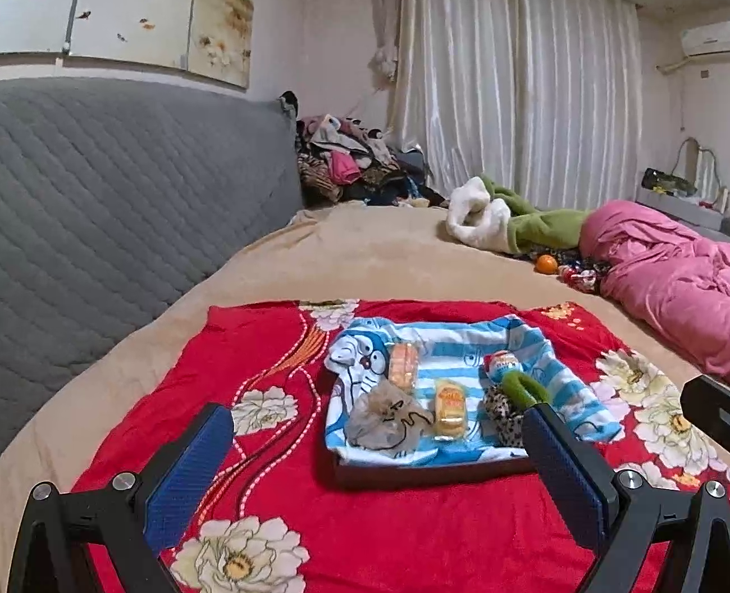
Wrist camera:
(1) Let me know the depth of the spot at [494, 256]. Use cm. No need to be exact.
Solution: Depth: 102 cm.
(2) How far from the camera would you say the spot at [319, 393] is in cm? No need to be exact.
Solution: Depth: 45 cm.
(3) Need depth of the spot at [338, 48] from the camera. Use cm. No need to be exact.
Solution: 221 cm from the camera.
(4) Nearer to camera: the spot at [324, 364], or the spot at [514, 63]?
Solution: The spot at [324, 364] is nearer.
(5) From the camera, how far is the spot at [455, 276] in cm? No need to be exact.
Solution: The camera is 85 cm from the spot at [455, 276].
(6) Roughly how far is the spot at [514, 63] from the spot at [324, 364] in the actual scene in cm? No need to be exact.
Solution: About 272 cm.
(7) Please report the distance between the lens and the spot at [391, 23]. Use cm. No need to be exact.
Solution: Looks like 210 cm.
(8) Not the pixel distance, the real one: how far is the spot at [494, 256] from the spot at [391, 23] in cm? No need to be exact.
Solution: The distance is about 230 cm.
